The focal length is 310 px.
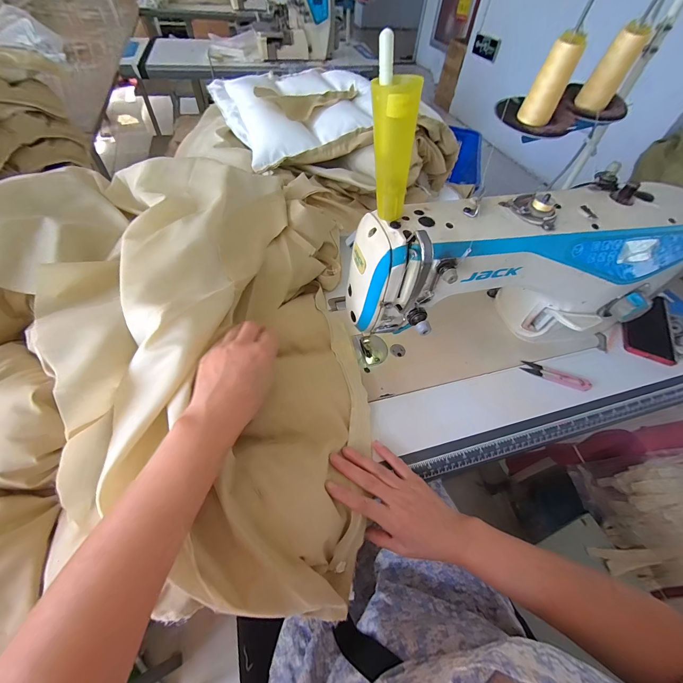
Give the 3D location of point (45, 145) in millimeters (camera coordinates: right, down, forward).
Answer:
(-717, -474, 741)

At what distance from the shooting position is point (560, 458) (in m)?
0.79

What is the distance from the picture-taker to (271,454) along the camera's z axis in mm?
336

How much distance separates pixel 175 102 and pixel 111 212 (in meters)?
2.18

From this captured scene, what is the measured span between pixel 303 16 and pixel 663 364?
1808mm

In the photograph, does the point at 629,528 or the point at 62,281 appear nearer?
the point at 62,281

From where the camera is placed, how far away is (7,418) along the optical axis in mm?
276

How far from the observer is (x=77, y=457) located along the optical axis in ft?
0.89

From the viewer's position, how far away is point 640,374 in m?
0.49

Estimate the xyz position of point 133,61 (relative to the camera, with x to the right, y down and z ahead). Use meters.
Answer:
(-0.836, -1.124, 1.229)

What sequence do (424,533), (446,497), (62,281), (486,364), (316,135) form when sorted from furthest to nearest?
(316,135)
(446,497)
(486,364)
(62,281)
(424,533)

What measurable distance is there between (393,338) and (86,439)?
15.64 inches

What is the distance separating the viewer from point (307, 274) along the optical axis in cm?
49.5

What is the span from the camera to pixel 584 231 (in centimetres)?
34.2

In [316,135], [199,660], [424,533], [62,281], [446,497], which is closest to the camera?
[424,533]

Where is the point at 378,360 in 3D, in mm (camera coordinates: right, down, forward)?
(57, 30, 475)

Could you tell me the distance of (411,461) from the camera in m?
0.40

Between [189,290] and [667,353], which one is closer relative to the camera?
[189,290]

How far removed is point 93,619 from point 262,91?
0.88m

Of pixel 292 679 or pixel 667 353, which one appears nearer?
pixel 292 679

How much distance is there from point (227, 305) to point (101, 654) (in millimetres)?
292

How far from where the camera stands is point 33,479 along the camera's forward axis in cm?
28.8

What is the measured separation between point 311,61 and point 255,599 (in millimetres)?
1920
